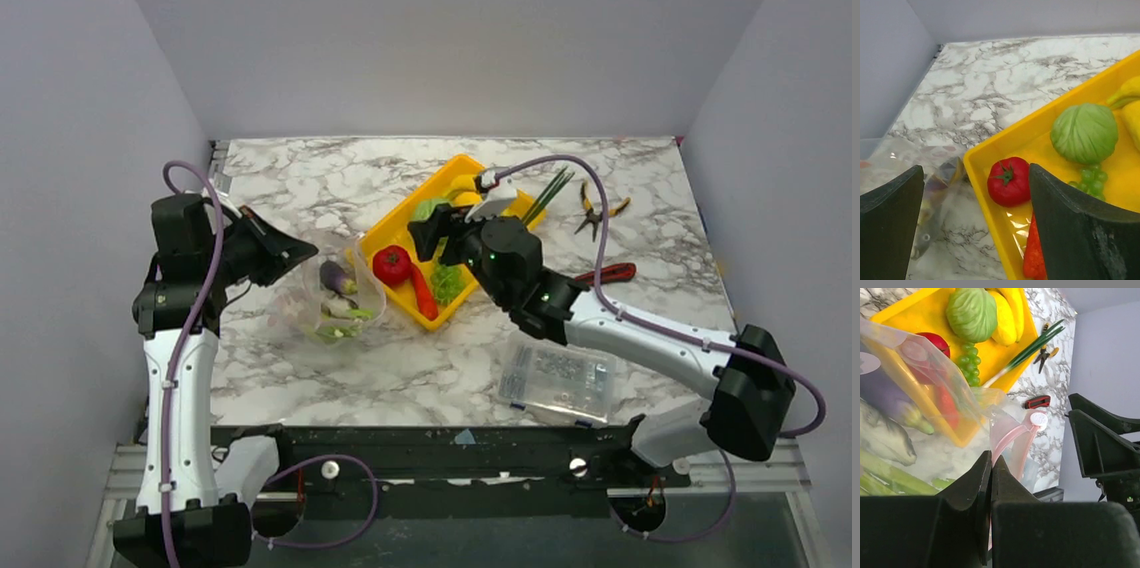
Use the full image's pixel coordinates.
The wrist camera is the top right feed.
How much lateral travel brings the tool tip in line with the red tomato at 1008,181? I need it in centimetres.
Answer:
4.3cm right
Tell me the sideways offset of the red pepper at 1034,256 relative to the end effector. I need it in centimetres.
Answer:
7.2cm right
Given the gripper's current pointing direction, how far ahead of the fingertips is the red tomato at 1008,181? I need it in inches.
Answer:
3.9in
